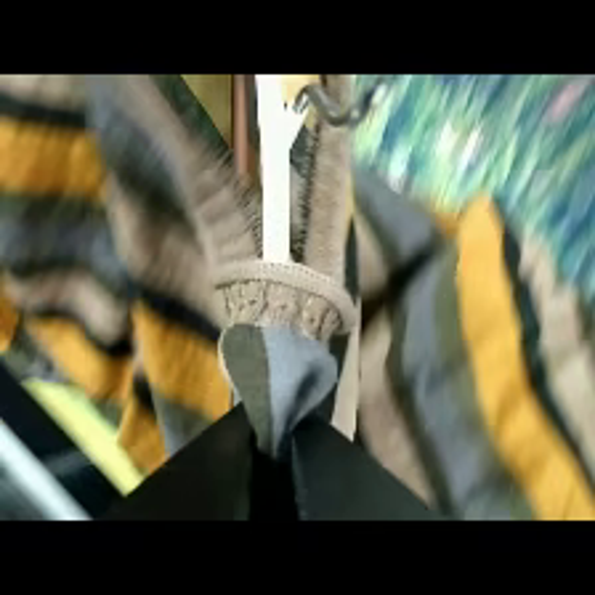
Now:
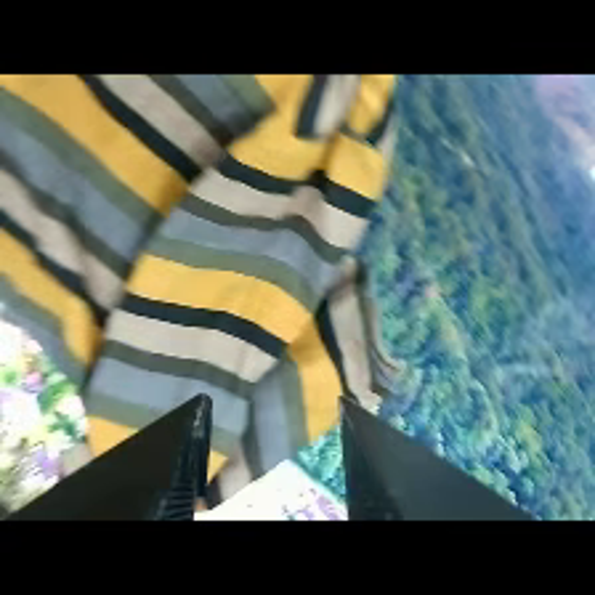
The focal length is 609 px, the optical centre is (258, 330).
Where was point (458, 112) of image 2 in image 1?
out of view
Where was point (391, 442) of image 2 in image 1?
on the gripper
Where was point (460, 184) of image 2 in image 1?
out of view
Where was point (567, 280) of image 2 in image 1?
out of view
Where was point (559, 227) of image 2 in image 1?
out of view
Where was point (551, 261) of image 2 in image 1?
out of view
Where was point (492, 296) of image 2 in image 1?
out of view
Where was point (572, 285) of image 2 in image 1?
out of view
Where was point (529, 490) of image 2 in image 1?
out of view
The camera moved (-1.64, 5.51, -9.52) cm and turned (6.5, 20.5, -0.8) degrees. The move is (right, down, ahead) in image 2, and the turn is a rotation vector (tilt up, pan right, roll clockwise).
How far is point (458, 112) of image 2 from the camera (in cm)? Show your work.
Same point in image 1: out of view, so can't triangulate
Estimated depth ≈ 57.6 cm
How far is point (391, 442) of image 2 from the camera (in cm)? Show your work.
Same point in image 1: it moves with the camera, so can't triangulate
Estimated depth ≈ 15.9 cm
